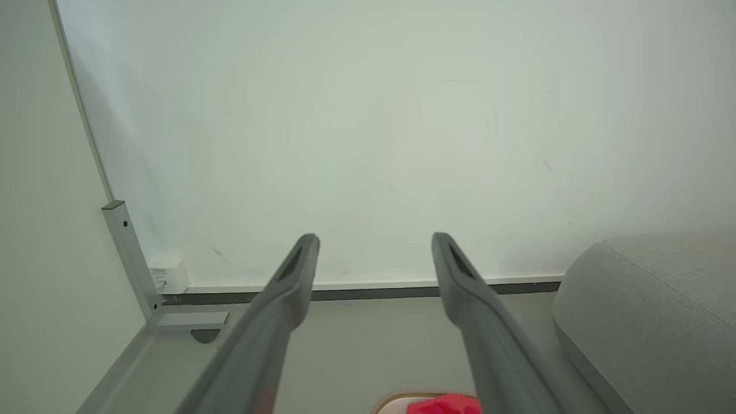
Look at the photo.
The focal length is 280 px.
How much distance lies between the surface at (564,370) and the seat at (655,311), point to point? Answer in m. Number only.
0.297

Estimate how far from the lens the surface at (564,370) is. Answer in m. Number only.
0.655

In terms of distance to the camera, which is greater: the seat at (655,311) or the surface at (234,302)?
surface at (234,302)

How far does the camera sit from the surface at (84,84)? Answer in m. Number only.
0.572

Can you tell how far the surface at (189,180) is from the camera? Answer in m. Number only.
0.681

